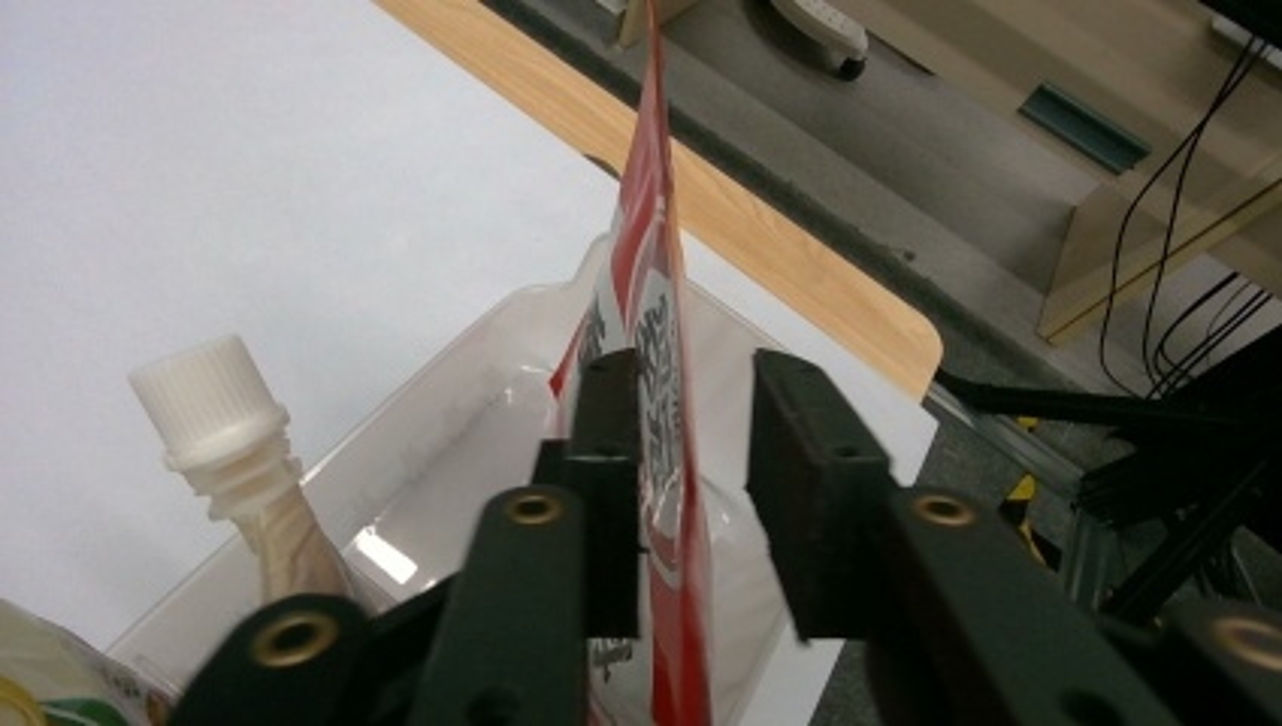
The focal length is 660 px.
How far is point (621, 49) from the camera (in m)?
1.51
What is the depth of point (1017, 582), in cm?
5.8
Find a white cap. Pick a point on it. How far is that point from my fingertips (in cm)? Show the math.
Where the fingertips would meet: pixel (691, 400), depth ≈ 11.2 cm
White cap: pixel (216, 412), depth ≈ 10.2 cm
Ahead = object depth - fingertip depth = 10.2 - 11.2 = -1.0 cm
Right of the fingertips ≈ -7.5 cm
Down from the fingertips ≈ 0.1 cm
Straight-line distance = √(ahead² + right² + down²) = √((-1.0)² + (-7.5)² + 0.1²) = 7.6 cm
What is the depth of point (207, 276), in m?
0.29
